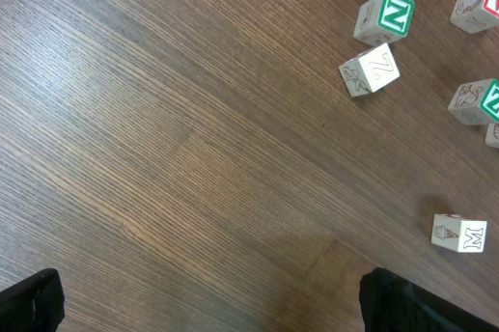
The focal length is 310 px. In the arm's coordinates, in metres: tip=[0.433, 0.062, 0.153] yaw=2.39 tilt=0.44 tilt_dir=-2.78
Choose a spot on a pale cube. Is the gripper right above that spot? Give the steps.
Pale cube: at (459, 232)
Where the gripper would land: (174, 202)
Gap right in the image ≈ 0.257 m
Gap up in the image ≈ -0.028 m
Image right, in the arm's axes = (cos(yaw), sin(yaw)) = (cos(2.39), sin(2.39)) = (-0.731, 0.683)
Image up, in the arm's axes = (-sin(yaw), cos(yaw)) = (-0.683, -0.731)
Move = gap right × image right + gap up × image up = 0.257 × (-0.731, 0.683) + (-0.028) × (-0.683, -0.731) = (-0.169, 0.196) m
Target = tip + move = (0.433, 0.062) + (-0.169, 0.196) = (0.264, 0.258) m
Length of the move = √((-0.169)² + 0.196²) = 0.259 m
Lined up (within 0.02 m)? 0.259 ≥ 0.02, so no
